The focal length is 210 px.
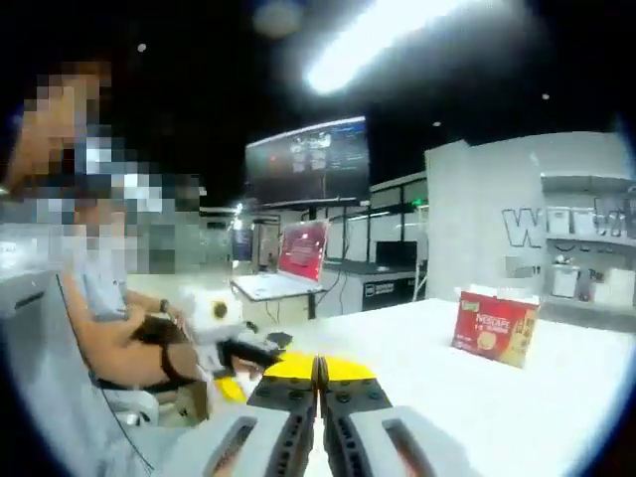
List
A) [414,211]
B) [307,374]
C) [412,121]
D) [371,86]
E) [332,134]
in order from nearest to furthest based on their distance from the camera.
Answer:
[307,374], [332,134], [371,86], [412,121], [414,211]

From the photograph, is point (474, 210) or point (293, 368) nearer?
point (293, 368)

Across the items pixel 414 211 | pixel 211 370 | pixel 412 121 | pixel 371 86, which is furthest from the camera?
pixel 414 211

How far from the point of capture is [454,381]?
327mm

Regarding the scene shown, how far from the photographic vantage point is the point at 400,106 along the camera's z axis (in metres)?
1.799

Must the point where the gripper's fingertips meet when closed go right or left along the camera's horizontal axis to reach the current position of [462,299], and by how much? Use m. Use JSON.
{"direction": "right", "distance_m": 0.380}

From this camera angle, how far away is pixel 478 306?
1.394 feet

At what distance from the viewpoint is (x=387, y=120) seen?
6.988 feet

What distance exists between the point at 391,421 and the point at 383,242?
406.6 cm

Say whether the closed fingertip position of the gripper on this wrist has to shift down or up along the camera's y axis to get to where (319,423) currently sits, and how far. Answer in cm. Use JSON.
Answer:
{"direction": "down", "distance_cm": 20.6}

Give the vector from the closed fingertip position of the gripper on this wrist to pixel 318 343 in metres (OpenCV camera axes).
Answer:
(-0.015, 0.193, 0.442)

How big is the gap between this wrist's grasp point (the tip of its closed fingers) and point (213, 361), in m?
0.171

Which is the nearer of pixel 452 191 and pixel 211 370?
pixel 211 370

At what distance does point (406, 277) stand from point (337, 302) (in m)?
1.002

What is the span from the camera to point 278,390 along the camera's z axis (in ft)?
0.236

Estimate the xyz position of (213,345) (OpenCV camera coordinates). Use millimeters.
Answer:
(-140, 116, 232)

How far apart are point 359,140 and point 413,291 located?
2.520 metres

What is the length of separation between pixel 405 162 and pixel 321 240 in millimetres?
3230

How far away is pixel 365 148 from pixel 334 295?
2121mm

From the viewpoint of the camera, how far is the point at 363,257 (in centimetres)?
482.3

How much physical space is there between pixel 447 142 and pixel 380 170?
5.393ft

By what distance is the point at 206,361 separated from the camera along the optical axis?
20.3cm

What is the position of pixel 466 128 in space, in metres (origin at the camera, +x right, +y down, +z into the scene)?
(1.835, -1.611, 1.767)

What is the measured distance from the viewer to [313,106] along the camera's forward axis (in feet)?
6.603

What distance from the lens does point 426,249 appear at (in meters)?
2.537

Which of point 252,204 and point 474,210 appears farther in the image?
point 474,210

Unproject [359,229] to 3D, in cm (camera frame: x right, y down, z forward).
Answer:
(95.3, -68.1, 499.6)
